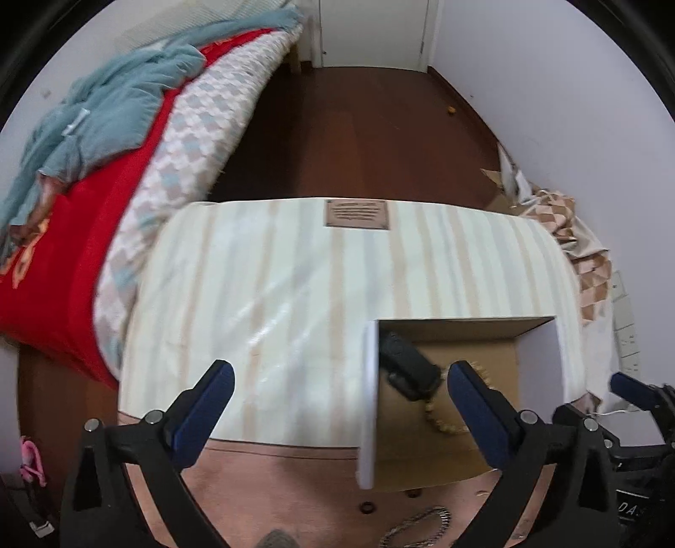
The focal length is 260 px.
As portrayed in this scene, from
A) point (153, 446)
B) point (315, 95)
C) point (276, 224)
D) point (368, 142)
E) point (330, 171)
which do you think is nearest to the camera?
point (153, 446)

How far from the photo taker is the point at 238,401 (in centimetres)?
21.5

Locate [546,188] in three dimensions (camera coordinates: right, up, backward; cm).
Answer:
(84.7, 40.2, -74.6)

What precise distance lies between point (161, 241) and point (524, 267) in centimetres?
48.0

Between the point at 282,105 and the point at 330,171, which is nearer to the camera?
the point at 330,171

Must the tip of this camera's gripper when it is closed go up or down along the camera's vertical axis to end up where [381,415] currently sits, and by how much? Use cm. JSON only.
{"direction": "down", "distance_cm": 8.2}

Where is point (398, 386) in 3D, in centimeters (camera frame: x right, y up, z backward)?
(5.3, -9.0, -21.7)

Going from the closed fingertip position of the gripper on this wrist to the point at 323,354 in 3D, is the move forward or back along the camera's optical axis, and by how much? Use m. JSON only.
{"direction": "forward", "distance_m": 0.105}

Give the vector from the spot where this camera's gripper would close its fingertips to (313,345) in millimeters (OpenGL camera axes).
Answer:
(-24, -20, -108)

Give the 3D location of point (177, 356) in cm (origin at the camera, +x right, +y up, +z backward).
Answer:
(-17.3, -7.5, -23.0)

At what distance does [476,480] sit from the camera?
0.585 ft

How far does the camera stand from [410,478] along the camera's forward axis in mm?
147

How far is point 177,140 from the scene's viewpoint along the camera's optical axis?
35.7 centimetres

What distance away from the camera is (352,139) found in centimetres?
105.9

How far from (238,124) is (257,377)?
512mm

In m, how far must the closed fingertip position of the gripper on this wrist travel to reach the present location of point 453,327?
0.112

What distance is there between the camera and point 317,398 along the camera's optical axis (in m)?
0.219

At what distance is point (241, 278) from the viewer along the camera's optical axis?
0.266 meters

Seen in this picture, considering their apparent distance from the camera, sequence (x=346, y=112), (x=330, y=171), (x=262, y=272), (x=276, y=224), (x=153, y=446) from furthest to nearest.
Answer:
(x=346, y=112) > (x=330, y=171) > (x=276, y=224) > (x=262, y=272) > (x=153, y=446)

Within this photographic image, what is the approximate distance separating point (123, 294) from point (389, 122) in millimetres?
1348

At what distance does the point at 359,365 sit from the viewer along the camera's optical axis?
232 mm

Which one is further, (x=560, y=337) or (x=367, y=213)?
(x=367, y=213)

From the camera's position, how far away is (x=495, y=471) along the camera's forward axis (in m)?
0.180

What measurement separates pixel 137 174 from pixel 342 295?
15.45 inches

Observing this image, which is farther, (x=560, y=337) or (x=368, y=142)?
(x=368, y=142)

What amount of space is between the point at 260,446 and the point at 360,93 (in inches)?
68.86

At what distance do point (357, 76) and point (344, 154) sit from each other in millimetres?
1059
